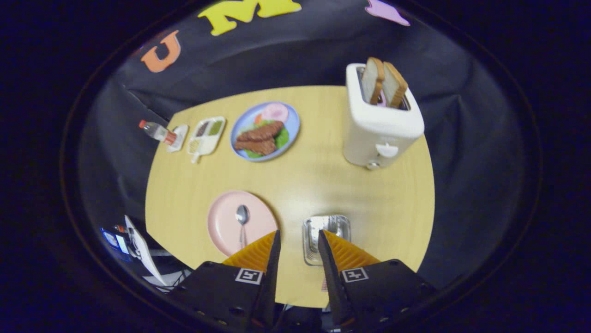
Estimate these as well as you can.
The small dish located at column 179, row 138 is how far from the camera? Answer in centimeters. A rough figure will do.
45 centimeters
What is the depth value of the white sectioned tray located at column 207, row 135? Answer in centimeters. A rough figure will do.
41 centimeters
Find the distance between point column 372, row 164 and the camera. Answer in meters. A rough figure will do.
0.26 meters
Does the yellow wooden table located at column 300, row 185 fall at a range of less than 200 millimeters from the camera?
No
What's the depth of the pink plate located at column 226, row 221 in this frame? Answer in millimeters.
320 millimeters
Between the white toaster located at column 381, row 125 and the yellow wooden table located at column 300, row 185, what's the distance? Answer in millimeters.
222 millimeters
